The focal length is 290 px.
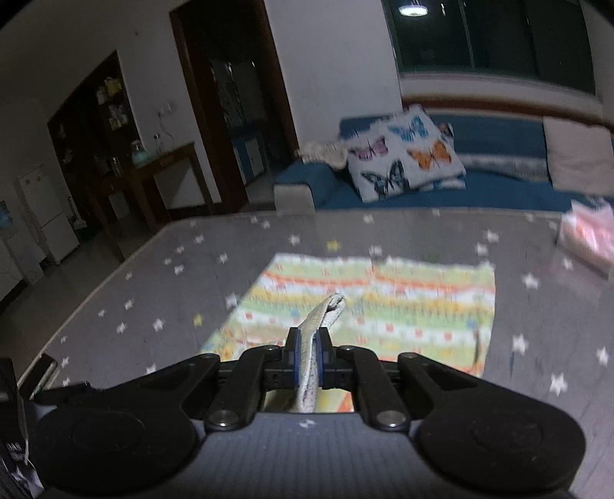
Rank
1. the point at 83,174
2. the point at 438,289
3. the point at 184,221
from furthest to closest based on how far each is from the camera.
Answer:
1. the point at 83,174
2. the point at 184,221
3. the point at 438,289

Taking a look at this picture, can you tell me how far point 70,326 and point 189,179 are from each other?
236.5cm

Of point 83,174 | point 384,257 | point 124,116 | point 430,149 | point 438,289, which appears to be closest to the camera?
point 438,289

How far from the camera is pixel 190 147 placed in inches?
88.32

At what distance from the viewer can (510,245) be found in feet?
1.252

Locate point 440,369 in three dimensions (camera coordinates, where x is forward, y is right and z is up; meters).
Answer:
(0.079, 0.042, -0.033)

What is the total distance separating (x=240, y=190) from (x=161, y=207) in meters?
0.959

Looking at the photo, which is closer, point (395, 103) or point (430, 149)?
point (430, 149)

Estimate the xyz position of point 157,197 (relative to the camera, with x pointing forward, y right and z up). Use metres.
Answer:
(2.728, -1.628, 0.751)

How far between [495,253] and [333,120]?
69.69 inches

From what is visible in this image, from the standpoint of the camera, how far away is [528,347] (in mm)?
234

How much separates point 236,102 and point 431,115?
3.046 meters

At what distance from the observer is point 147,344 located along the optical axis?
1.214ft

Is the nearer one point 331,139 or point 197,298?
point 197,298

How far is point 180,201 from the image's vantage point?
271.1 centimetres

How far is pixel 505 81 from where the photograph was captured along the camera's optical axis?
4.957 feet

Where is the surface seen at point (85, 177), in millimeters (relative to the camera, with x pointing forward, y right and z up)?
(3282, -3455, 1377)

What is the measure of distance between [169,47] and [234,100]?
5.981 feet

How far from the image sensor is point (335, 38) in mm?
1443

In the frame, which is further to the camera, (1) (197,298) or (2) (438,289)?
(1) (197,298)

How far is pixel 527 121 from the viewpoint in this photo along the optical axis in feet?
3.960

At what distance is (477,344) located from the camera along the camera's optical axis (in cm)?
25.3

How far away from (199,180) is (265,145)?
1438 millimetres
